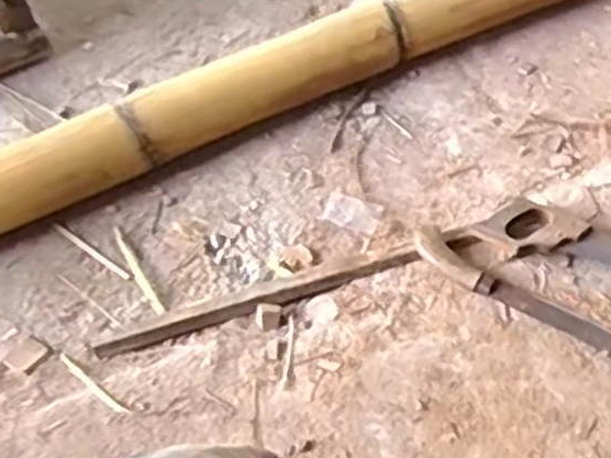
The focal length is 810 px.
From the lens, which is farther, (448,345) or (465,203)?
(465,203)

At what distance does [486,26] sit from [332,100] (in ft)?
1.020

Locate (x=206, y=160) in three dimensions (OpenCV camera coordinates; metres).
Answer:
(-0.162, -0.114, 1.394)

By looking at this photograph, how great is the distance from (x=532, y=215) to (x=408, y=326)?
23.8cm

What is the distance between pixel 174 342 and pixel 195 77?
43.4 centimetres

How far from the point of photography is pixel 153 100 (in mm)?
1322

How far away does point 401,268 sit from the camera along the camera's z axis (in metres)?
1.147

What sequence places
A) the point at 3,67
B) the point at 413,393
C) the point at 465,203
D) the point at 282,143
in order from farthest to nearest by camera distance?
the point at 3,67 > the point at 282,143 > the point at 465,203 > the point at 413,393

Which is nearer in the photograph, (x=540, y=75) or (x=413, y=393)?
(x=413, y=393)

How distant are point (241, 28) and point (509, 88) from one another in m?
0.579

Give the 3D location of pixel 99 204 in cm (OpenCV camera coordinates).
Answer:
(-32.5, -3.8, 136.0)

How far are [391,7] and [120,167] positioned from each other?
0.514 meters

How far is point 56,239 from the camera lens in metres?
1.319

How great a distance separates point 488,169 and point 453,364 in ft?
1.266

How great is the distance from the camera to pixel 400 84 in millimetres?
1453

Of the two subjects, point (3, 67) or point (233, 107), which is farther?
point (3, 67)

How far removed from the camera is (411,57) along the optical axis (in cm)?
142.6

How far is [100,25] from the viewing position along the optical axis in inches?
66.32

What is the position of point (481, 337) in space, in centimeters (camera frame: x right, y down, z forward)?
(23.1, 14.3, 104.4)

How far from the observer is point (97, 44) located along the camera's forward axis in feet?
5.453

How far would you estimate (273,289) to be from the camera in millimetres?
1166

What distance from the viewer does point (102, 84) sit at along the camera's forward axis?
155.6 cm

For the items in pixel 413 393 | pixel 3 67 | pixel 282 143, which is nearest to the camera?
pixel 413 393
